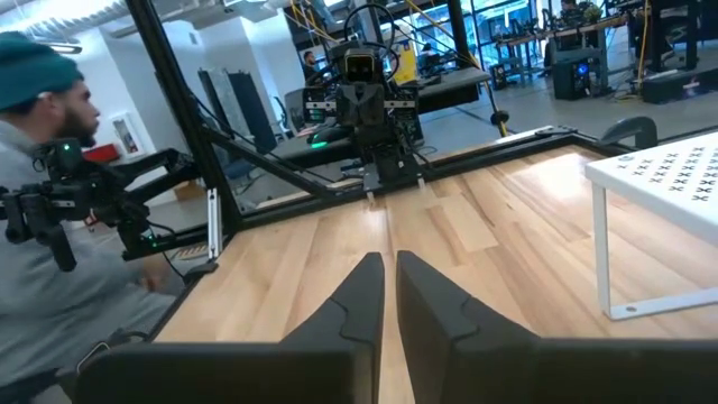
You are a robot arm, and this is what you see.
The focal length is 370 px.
- gripper tip distance to the white perforated stand at pixel (664, 177): 216 mm.
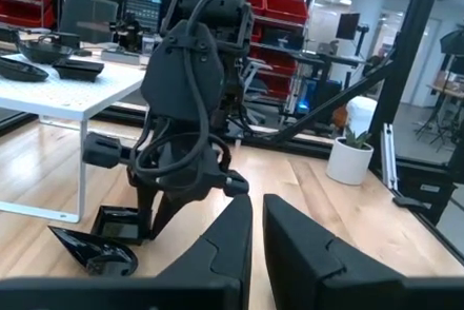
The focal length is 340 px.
- gripper tip distance to the black teardrop plate at pixel (106, 258): 262 mm.
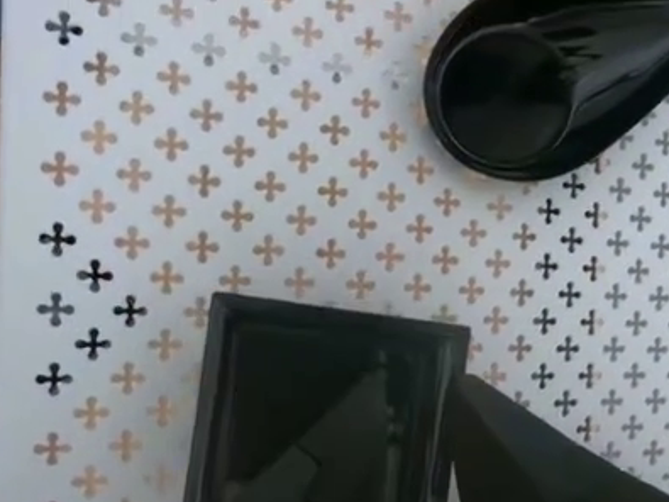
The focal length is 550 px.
- gripper tip distance to the square plate at pixel (292, 351): 34 mm.
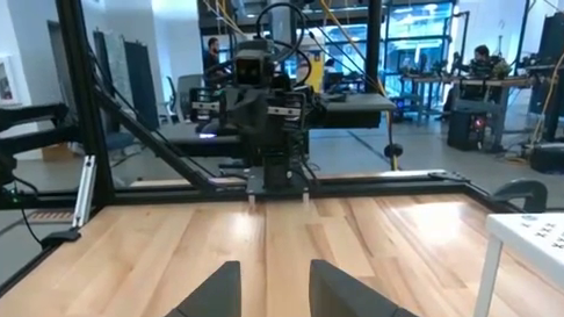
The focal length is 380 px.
- gripper tip distance to the white perforated stand at pixel (563, 242): 226 mm.
